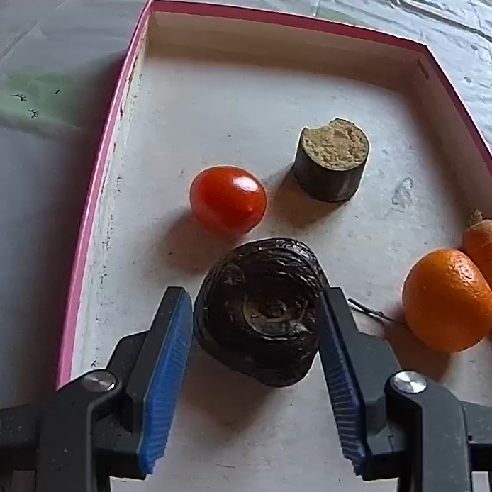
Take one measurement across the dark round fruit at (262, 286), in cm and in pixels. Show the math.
True span ≈ 4.6 cm
Endpoints: (248, 376), (271, 238)
Span in the image = √((271 - 248)² + (376 - 238)²) = 140 px
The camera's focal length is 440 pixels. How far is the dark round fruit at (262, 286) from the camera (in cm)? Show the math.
Distance from the camera = focal length × true span / span in the image = 440 × 4.6 / 140 = 14.5 cm
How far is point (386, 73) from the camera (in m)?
0.279
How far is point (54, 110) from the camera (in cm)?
21.3
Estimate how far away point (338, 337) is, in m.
0.096
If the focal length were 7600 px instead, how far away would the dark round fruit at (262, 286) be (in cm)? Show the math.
Distance from the camera = focal length × true span / span in the image = 7600 × 4.6 / 140 = 249.7 cm
